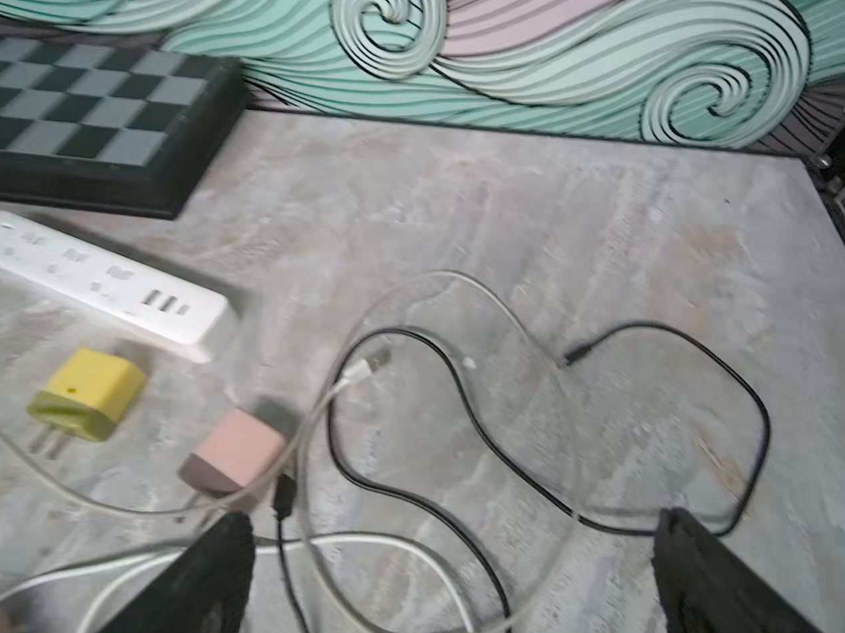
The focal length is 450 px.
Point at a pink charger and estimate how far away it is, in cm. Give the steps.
Location: (242, 445)
Edge pixels: (207, 436), (255, 477)
Apparent size = √((255 - 207)² + (477 - 436)²) = 63 px
Actual size ≈ 3.7 cm
Depth = focal length · actual size / apparent size = 450 · 3.7 / 63 = 26.4 cm
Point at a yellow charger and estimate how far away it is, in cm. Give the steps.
Location: (82, 404)
Edge pixels: (55, 373), (122, 414)
Apparent size = √((122 - 55)² + (414 - 373)²) = 79 px
Actual size ≈ 4.6 cm
Depth = focal length · actual size / apparent size = 450 · 4.6 / 79 = 26.2 cm
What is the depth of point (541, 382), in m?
0.315
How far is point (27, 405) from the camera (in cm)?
29.7
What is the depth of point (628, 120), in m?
0.500
